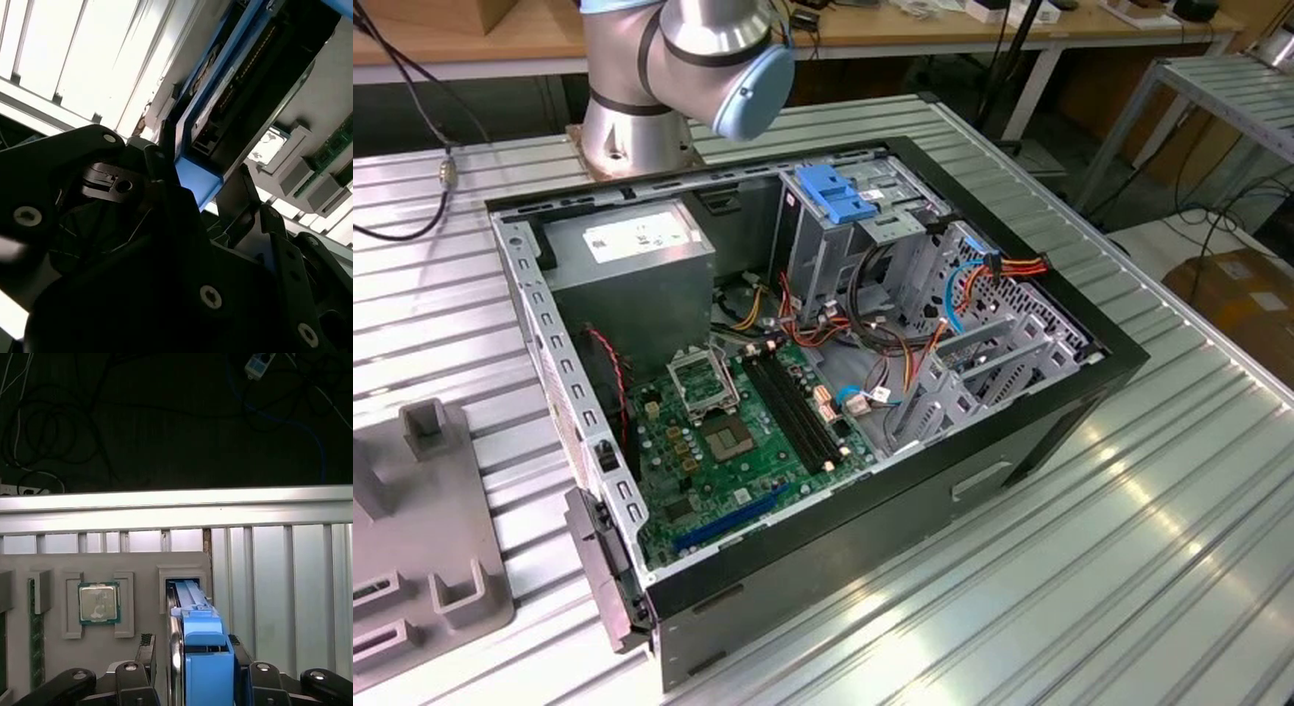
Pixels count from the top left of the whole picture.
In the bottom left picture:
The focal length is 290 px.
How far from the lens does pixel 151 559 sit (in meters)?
0.27

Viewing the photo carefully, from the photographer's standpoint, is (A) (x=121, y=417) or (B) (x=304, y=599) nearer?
(B) (x=304, y=599)

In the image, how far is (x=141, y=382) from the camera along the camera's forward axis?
109.8 centimetres

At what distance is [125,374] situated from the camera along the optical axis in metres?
1.09

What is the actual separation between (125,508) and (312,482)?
3.452ft

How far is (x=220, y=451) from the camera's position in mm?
1114

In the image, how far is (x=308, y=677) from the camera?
10.3cm

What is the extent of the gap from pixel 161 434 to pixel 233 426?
0.28 metres

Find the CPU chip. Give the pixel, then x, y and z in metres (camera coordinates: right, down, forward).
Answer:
[99,603], at (-0.068, 0.065, 0.254)

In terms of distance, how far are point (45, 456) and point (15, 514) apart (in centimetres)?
92.0

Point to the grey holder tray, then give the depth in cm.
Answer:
(137,567), 26.8 cm

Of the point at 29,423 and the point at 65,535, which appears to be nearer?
the point at 65,535

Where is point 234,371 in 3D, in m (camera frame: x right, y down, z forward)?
(0.221, -0.607, 1.116)

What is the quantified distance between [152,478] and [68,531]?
0.85m

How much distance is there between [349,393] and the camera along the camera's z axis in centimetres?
114.5

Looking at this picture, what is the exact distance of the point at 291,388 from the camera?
1130 millimetres

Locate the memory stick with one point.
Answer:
(33, 625)

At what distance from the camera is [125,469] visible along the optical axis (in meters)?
1.09

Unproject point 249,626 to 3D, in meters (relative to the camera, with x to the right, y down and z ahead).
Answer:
(0.070, 0.094, 0.279)

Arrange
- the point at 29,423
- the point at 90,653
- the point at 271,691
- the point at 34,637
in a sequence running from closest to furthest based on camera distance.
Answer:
1. the point at 271,691
2. the point at 34,637
3. the point at 90,653
4. the point at 29,423
